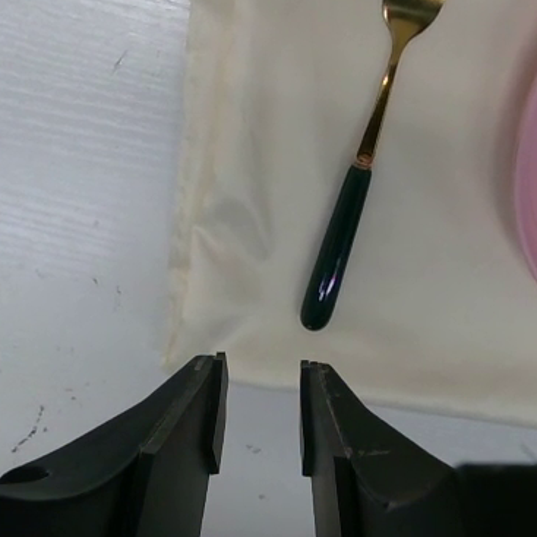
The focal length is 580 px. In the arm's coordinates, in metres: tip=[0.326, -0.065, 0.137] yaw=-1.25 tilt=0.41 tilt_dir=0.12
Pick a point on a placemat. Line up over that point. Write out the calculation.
Placemat: pixel (253, 128)
Where the gripper would land: (247, 219)
Error right in the picture ≈ 0.004 m
Error up in the picture ≈ 0.040 m
Picture right, in the arm's axes = (cos(yaw), sin(yaw)) = (cos(-1.25), sin(-1.25)) = (0.315, -0.949)
Picture up, in the arm's axes = (-sin(yaw), cos(yaw)) = (0.949, 0.315)
Move = error right × picture right + error up × picture up = 0.004 × (0.315, -0.949) + 0.040 × (0.949, 0.315) = (0.039, 0.009) m
New position = tip + move = (0.326, -0.065) + (0.039, 0.009) = (0.365, -0.056) m
Distance to move = √(0.039² + 0.009²) = 0.040 m
Already lined up (within 0.02 m)? 0.040 ≥ 0.02, so no
